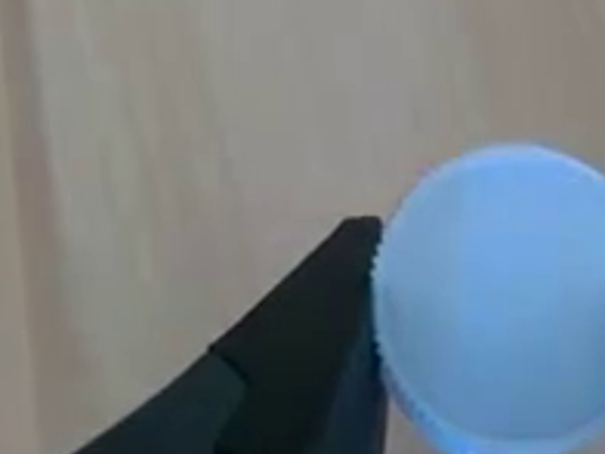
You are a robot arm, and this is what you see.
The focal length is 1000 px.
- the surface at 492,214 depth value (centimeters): 9.1
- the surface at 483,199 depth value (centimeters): 9.2
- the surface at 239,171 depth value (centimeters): 15.8
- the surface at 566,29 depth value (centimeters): 16.3
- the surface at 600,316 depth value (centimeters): 8.8
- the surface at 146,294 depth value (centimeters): 15.4
